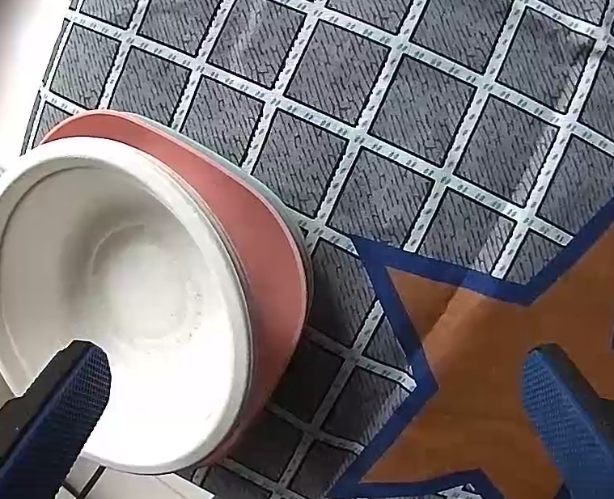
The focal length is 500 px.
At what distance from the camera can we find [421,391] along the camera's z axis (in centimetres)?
22.0

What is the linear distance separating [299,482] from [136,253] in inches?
5.60

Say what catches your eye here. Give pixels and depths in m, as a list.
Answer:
- orange star [503, 338]: 0.208 m

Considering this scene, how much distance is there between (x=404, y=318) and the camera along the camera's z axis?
0.710 ft

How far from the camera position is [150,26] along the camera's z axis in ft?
0.706

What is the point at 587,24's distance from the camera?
0.566 feet

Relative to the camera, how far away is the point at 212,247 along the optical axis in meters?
0.162

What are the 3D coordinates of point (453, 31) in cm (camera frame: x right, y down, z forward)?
(6.3, -9.2, 19.2)

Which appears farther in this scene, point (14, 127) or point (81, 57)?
point (14, 127)

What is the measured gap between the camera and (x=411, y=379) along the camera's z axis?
0.220 metres

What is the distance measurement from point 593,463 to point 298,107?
18.0 cm

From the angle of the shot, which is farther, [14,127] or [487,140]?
[14,127]

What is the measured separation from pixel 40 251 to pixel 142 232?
51 mm

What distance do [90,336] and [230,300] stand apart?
107 millimetres

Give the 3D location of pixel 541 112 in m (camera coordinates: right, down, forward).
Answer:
(0.101, -0.057, 0.190)

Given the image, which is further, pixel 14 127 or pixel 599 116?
pixel 14 127

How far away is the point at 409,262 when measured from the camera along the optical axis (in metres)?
0.212

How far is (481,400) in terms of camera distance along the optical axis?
0.214 m
